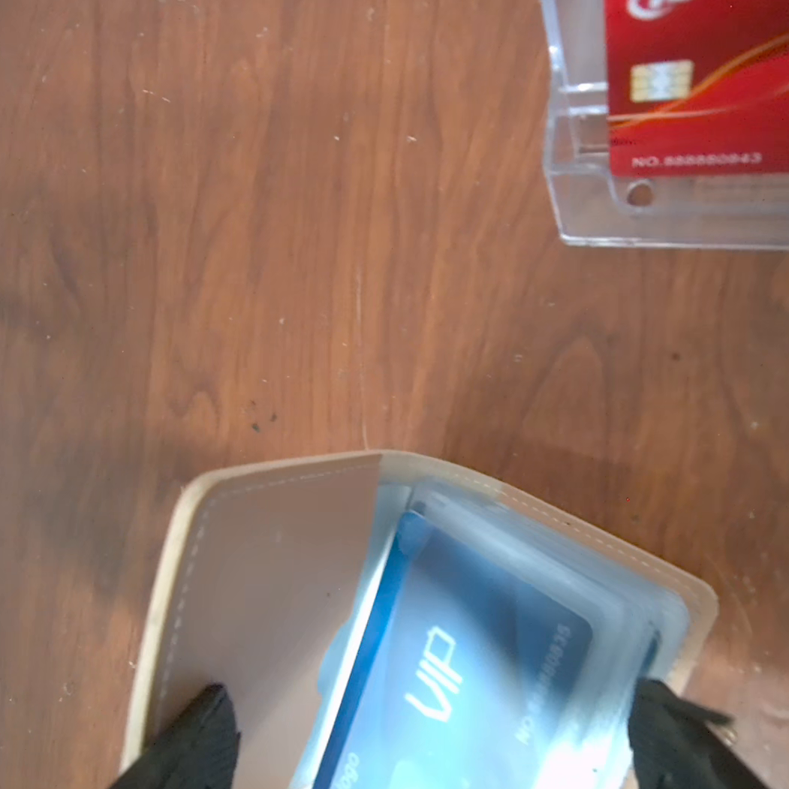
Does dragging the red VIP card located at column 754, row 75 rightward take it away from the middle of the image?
Yes

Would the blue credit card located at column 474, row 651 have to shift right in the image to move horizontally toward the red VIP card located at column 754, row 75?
Yes

